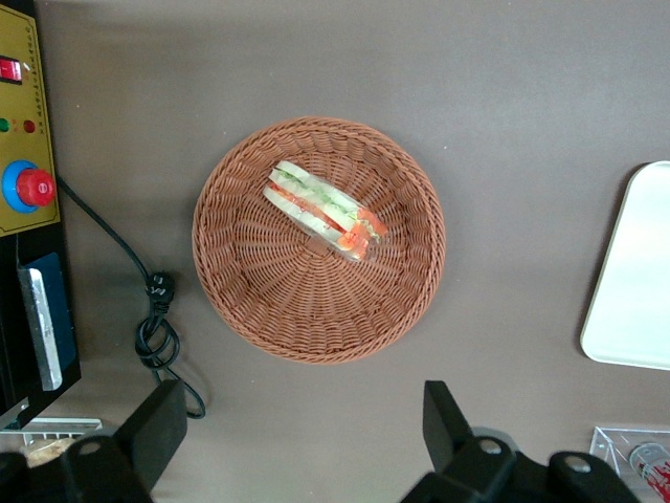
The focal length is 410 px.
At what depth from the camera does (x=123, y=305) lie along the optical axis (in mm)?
559

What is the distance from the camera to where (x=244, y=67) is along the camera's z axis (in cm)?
47.1

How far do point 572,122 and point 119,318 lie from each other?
2.083 feet

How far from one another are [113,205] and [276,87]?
10.23 inches

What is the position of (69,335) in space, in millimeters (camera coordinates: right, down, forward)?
(-362, 106, 545)

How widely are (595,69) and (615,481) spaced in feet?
1.657

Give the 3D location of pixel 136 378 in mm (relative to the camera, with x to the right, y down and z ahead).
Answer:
(-294, 178, 591)

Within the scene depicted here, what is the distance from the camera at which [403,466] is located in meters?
0.614

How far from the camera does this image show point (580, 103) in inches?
18.38

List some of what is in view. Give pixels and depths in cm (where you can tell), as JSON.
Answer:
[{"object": "round reddish-brown basket", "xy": [304, 304], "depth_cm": 53.4}, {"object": "sandwich", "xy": [326, 210], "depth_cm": 40.7}, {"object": "black cable", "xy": [157, 326]}, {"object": "cream tray", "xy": [639, 272], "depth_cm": 51.5}]

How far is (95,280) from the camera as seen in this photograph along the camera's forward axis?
0.551 m

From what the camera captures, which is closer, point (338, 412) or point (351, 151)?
point (351, 151)

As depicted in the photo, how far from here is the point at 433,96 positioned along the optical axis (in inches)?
18.55

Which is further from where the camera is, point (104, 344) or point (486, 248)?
point (104, 344)

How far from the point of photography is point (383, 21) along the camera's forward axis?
1.484 feet

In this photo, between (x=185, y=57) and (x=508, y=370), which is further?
(x=508, y=370)

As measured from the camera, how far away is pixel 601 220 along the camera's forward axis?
50.2 centimetres

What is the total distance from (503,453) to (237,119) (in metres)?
0.470
